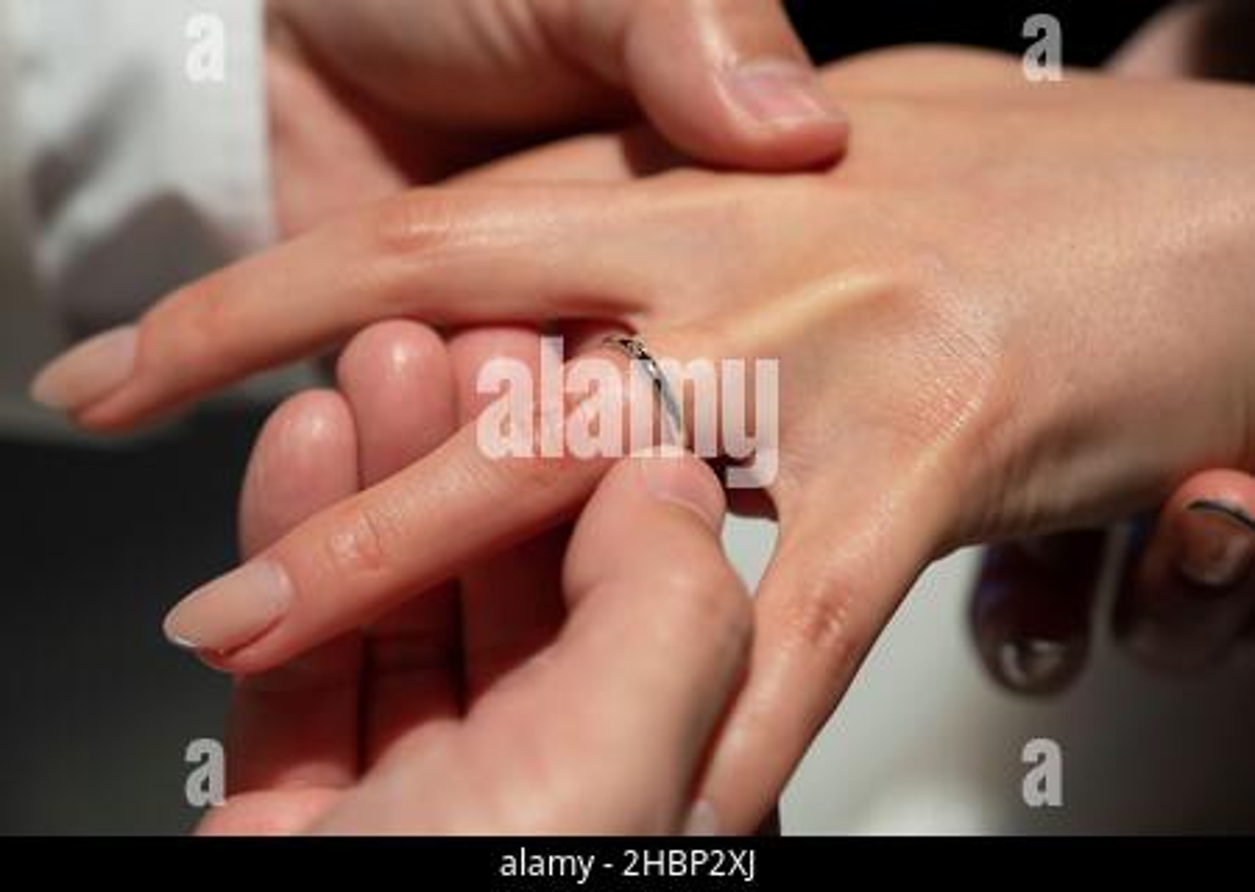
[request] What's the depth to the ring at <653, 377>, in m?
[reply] 0.246 m.
